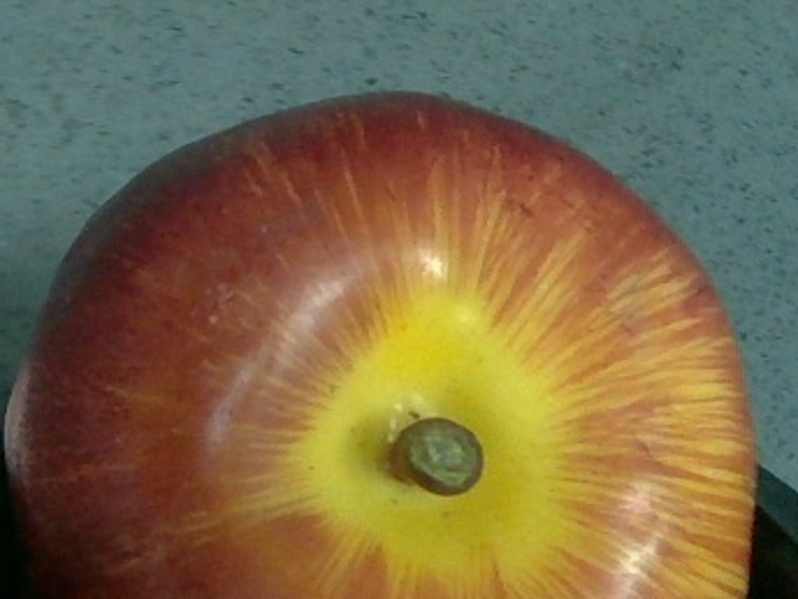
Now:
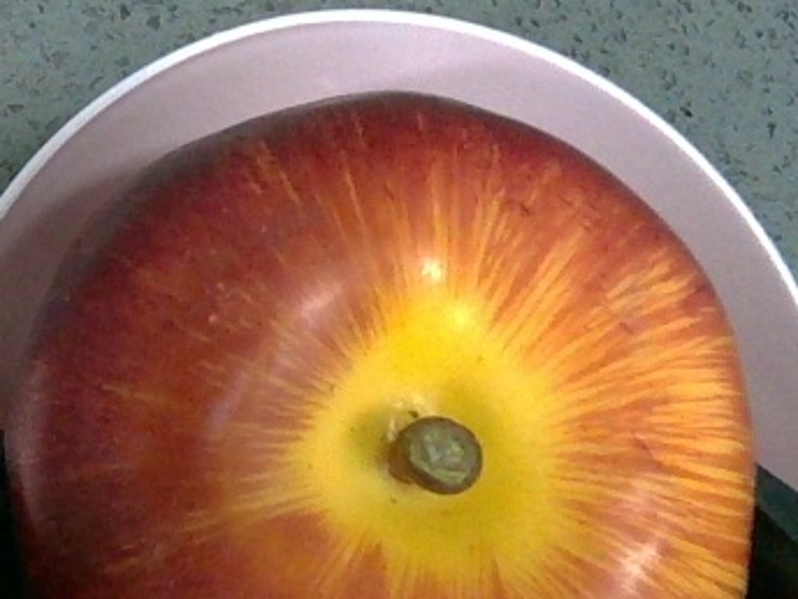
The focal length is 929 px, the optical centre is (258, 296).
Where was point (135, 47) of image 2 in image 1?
hidden
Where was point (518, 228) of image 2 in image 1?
moved
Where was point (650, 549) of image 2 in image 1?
moved
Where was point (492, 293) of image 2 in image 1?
moved
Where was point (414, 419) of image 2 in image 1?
moved
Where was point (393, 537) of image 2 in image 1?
moved
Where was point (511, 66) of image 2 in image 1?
hidden
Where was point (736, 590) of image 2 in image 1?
on the gripper
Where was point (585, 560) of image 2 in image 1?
moved
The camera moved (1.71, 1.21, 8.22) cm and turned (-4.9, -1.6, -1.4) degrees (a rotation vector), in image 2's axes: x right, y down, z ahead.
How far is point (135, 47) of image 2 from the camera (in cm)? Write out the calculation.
In image 1: hidden, so can't triangulate
Depth by eye: about 16.4 cm
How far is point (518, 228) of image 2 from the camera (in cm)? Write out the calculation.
In image 1: it moved, so can't triangulate
Depth by eye: about 8.0 cm
